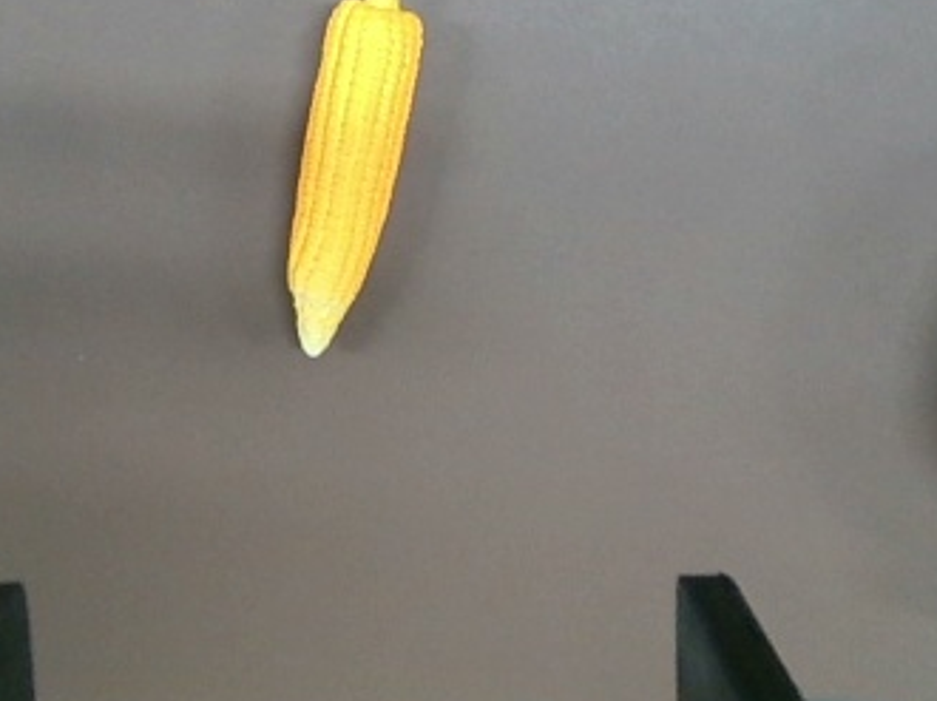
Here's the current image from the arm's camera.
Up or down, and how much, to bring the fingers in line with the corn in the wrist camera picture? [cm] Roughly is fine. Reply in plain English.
On the wrist cam picture, the corn is away from where the fingers aim, vertically, by 6 cm up.
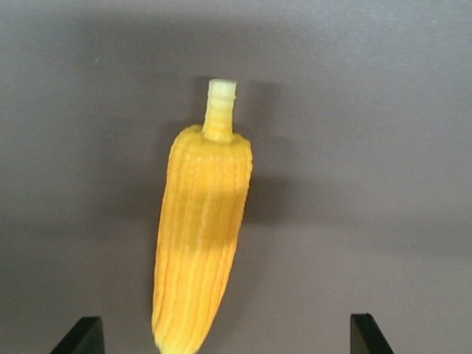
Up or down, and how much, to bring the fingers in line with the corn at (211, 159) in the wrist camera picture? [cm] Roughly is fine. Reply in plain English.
On the wrist cam picture, the corn is away from where the fingers aim, vertically, by 6 cm up.
